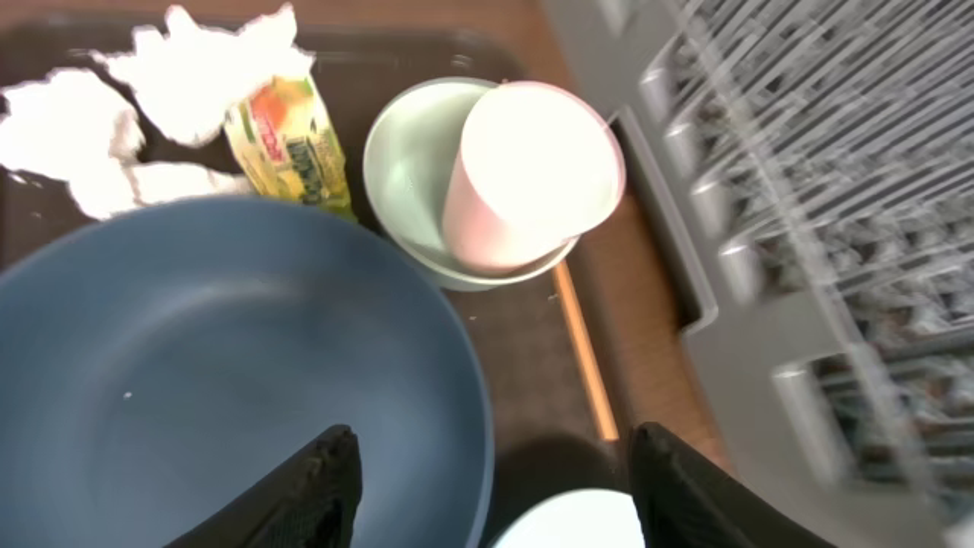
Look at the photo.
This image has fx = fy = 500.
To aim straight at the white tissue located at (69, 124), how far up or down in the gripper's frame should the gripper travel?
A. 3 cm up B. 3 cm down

A

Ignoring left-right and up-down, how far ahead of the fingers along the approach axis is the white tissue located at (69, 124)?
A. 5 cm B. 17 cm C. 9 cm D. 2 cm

B

